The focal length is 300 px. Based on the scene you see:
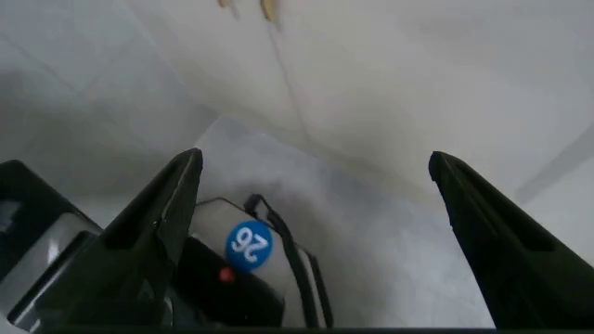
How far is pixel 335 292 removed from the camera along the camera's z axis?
73.3 cm

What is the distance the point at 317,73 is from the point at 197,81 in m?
0.449

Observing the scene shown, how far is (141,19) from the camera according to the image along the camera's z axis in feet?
2.053

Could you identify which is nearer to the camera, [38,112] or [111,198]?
[38,112]

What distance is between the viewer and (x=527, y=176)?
1.177 feet

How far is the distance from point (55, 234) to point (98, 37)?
434 millimetres

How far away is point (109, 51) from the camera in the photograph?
66.5 cm

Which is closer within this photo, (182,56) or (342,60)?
(342,60)

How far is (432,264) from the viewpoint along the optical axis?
694 mm

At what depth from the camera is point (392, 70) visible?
0.339 meters

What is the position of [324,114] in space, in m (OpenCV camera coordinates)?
(0.050, -0.091, 0.529)

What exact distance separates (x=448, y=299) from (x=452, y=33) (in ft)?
2.011

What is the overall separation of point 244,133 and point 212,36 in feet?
1.536

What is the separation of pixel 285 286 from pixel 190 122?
1.968ft

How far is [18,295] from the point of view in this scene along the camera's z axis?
39.9cm

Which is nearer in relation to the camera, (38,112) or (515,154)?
(515,154)

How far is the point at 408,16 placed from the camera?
267 millimetres

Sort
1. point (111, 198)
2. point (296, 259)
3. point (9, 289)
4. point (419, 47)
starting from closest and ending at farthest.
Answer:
point (419, 47) → point (9, 289) → point (296, 259) → point (111, 198)

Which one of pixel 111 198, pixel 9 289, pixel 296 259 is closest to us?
pixel 9 289

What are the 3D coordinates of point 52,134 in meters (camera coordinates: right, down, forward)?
(-0.539, -0.072, 0.655)

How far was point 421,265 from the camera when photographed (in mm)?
700

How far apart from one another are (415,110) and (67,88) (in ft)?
2.279

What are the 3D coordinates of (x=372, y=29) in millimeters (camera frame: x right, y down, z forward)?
(78, -140, 304)
